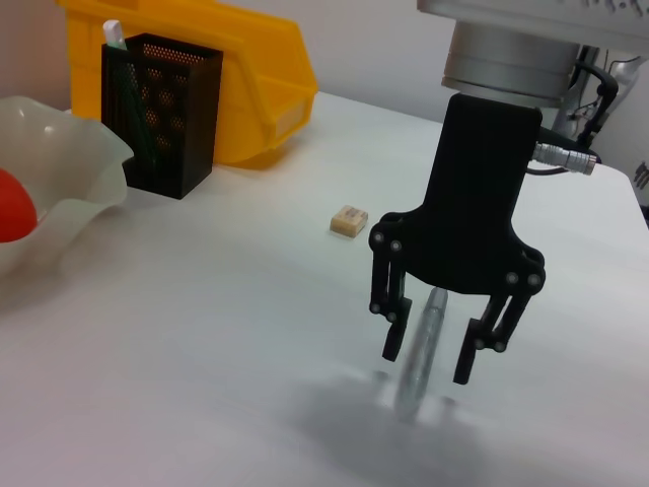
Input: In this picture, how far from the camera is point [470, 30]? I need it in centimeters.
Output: ~24.1 centimeters
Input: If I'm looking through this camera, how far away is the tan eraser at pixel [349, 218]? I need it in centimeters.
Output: ~50.0 centimeters
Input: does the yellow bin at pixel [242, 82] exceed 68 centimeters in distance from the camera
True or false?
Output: false
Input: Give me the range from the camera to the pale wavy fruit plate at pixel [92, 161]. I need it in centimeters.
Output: ~44.8 centimeters
